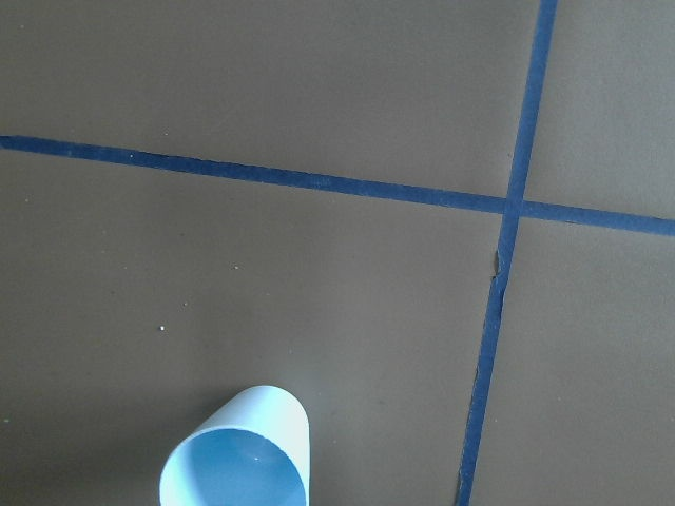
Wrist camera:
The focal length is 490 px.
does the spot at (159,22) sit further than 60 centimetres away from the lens no
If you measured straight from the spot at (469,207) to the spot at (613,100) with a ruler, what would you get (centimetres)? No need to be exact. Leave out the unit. 11
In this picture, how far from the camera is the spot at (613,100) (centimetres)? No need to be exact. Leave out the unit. 30
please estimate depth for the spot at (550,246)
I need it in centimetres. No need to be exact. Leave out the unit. 31
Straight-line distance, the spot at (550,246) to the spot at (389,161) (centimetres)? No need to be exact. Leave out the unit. 11
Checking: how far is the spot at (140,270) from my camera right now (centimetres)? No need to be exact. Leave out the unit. 32
